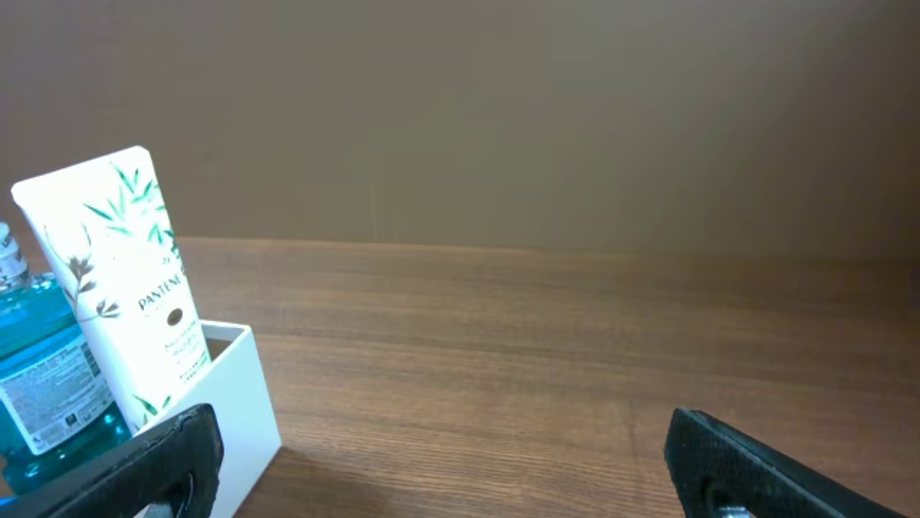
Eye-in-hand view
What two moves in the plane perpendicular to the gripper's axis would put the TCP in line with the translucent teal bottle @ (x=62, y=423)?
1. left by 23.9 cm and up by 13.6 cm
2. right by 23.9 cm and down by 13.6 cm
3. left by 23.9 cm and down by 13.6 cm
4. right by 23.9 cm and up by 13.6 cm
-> 3
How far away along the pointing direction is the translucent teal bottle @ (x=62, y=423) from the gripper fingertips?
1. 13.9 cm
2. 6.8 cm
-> 1
